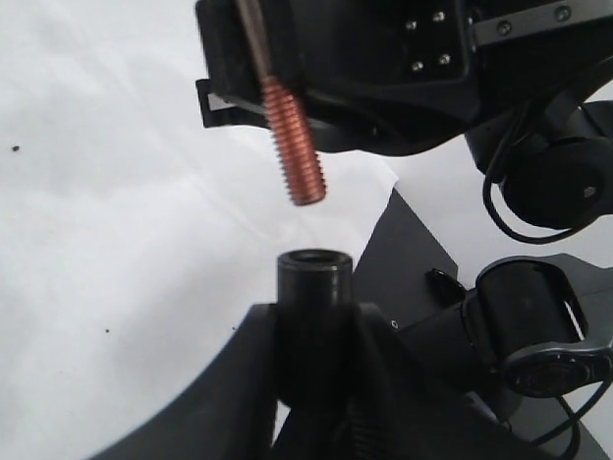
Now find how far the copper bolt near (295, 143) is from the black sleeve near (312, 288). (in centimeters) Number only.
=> 4.5
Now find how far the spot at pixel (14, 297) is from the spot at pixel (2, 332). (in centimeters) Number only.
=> 1.9
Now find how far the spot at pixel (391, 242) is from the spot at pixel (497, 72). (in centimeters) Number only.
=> 45.0
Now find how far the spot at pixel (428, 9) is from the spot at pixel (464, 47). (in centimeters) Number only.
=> 1.6
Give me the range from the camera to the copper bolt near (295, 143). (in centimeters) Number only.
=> 12.9
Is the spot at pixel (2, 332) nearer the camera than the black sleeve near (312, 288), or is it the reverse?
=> black sleeve near (312, 288)
